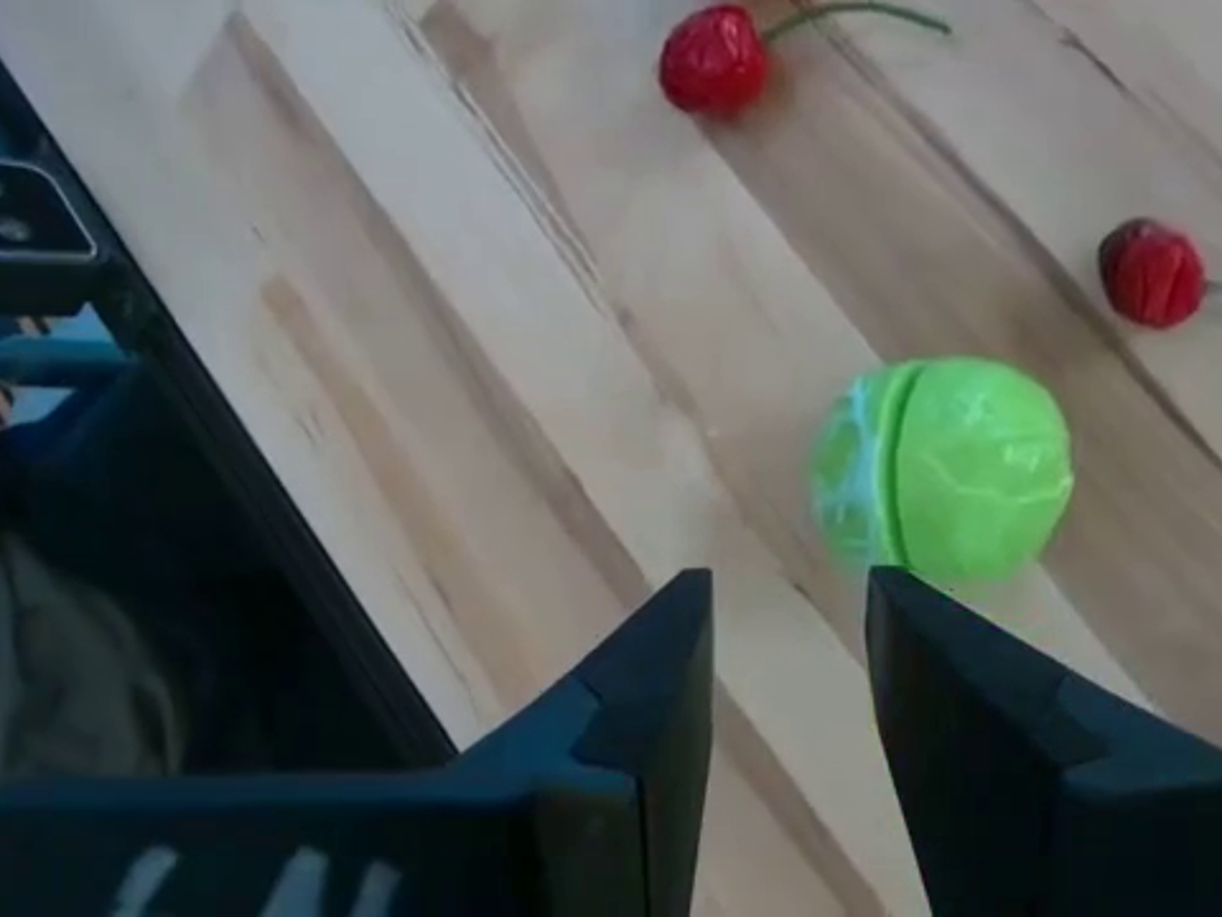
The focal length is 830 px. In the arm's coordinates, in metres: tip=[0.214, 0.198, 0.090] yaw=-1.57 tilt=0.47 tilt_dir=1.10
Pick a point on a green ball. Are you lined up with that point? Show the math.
Green ball: pixel (948, 464)
Going straight down, the gripper lands at: (891, 520)
Error right in the picture ≈ 0.010 m
Error up in the picture ≈ 0.011 m
Picture right, in the arm's axes = (cos(yaw), sin(yaw)) = (cos(-1.57), sin(-1.57)) = (0.001, -1.000)
Picture up, in the arm's axes = (-sin(yaw), cos(yaw)) = (1.000, 0.001)
Move = error right × picture right + error up × picture up = 0.010 × (0.001, -1.000) + 0.011 × (1.000, 0.001) = (0.011, -0.010) m
Target = tip + move = (0.214, 0.198) + (0.011, -0.010) = (0.225, 0.188) m
Length of the move = √(0.011² + (-0.010)²) = 0.015 m
Lined up (within 0.02 m)? 0.015 < 0.02, so yes
